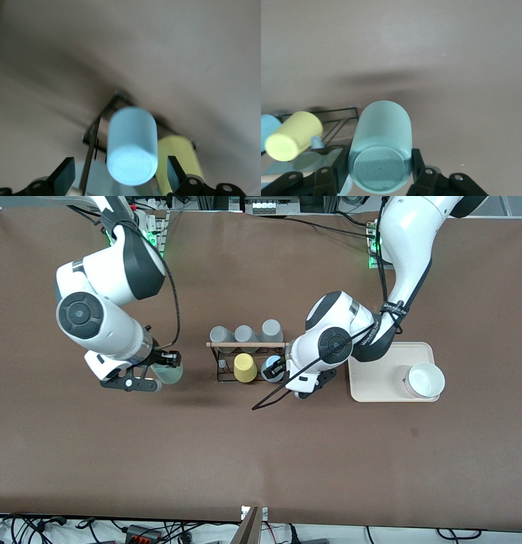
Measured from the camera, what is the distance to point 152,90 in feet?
1.023

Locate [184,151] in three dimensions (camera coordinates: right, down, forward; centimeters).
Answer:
(8.1, 7.9, 24.1)

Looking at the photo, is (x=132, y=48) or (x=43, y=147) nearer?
(x=132, y=48)

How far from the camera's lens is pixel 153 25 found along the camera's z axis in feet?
0.857

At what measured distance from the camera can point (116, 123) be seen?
0.223 m

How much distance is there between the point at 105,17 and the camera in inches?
9.91

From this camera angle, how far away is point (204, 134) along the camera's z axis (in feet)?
1.206

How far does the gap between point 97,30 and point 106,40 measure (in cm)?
2.1

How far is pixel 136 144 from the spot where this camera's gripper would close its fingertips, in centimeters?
2.3

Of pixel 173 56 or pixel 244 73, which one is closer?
pixel 173 56

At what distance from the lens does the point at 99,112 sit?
12.73 inches

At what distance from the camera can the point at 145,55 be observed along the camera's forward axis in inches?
11.08

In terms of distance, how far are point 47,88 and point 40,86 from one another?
0.013 m

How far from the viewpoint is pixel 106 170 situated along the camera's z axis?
0.245 m

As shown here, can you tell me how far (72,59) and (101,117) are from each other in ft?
0.407

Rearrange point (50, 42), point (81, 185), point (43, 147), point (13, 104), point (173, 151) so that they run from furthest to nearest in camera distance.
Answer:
point (43, 147), point (13, 104), point (50, 42), point (173, 151), point (81, 185)

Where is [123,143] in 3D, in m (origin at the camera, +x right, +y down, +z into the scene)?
(-0.009, 0.049, 0.176)

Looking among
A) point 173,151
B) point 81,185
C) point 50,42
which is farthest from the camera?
point 50,42

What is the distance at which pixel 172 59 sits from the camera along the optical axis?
0.287 metres

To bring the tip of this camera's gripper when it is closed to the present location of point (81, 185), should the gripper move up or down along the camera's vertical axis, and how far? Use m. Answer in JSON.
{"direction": "down", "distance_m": 0.032}

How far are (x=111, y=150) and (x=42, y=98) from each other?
0.202 m

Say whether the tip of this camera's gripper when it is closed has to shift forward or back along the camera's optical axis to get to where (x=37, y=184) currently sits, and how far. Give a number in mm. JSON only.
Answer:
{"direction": "back", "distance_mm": 61}

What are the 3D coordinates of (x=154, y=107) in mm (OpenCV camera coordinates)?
(47, 15, 327)

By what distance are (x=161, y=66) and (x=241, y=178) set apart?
412 millimetres

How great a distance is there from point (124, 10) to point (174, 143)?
0.744 feet

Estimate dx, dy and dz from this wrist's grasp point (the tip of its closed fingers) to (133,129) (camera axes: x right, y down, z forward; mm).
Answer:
(13, -26, 32)

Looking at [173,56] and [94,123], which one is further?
[94,123]
